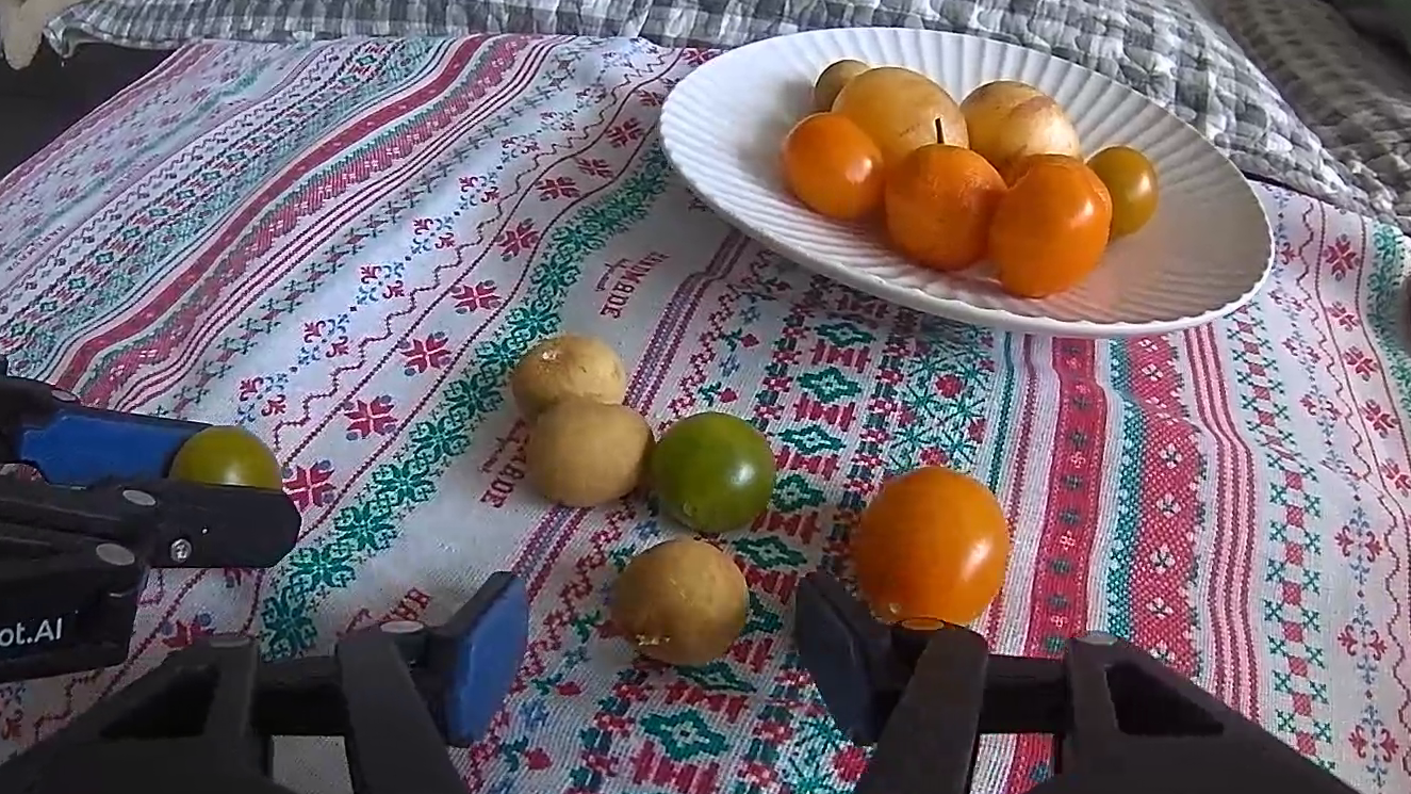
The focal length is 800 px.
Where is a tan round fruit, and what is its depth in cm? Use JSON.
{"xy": [678, 603], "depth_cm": 14.4}
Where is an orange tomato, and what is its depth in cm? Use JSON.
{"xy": [928, 546], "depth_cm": 14.7}
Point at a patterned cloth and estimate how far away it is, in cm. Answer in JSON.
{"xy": [324, 247], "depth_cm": 26.4}
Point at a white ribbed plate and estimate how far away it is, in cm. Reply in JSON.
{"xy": [1199, 261], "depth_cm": 19.9}
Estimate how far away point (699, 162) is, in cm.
22.7
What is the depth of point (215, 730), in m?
0.06
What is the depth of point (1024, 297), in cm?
20.0
